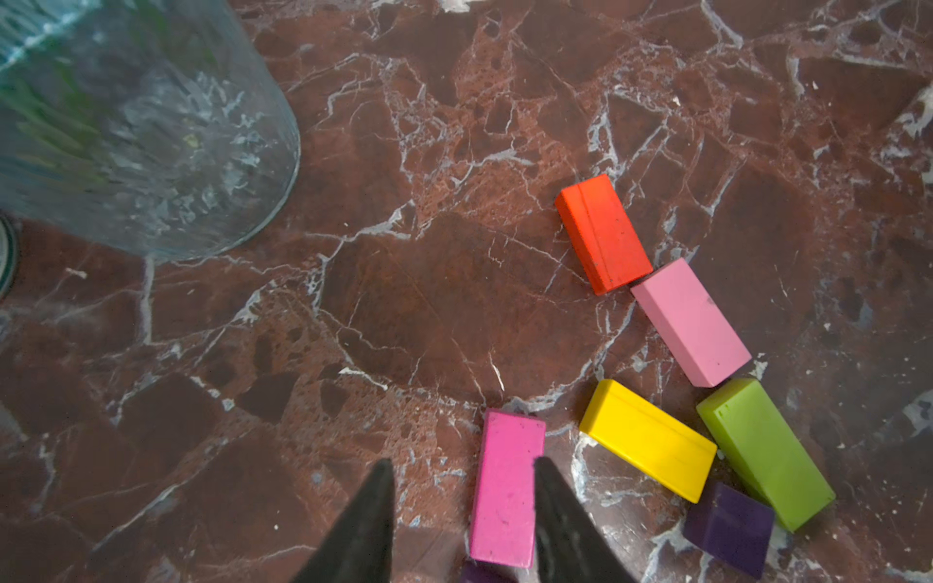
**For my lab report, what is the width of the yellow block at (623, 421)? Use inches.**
Approx. 1.2 inches.

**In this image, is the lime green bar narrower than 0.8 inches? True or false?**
False.

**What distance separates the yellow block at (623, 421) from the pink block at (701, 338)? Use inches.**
Approx. 2.4 inches.

